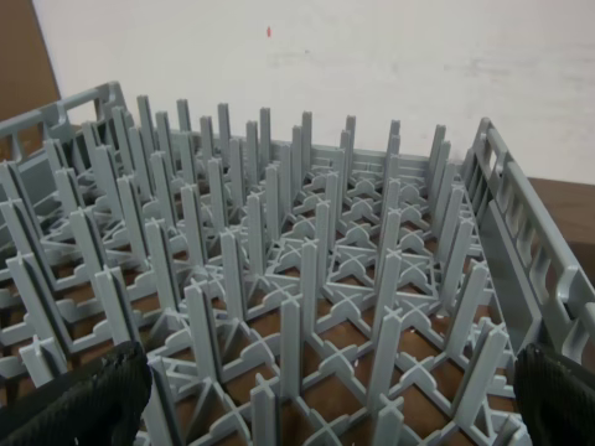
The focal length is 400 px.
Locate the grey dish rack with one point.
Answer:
[299,248]

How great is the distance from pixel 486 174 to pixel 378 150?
208 mm

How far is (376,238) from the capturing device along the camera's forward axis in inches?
16.65

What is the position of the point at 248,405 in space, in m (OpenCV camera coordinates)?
(-0.028, 0.105, 0.234)

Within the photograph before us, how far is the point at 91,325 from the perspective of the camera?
0.318m

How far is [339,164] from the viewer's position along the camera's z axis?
1.579 feet

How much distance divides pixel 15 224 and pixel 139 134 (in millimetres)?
218

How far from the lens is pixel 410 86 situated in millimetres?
538

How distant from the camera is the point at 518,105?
519 millimetres

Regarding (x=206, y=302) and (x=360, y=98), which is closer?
(x=206, y=302)

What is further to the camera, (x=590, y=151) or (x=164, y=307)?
(x=590, y=151)

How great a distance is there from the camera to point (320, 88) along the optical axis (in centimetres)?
56.8

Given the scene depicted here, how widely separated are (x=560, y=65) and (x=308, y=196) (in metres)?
0.363

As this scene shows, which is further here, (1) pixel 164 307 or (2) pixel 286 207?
(2) pixel 286 207

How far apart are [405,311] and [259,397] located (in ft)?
0.588

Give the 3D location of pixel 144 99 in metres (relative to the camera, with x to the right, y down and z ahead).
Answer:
(-0.194, -0.157, 0.528)

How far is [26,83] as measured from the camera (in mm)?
603

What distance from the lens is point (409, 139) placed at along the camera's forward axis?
0.574m
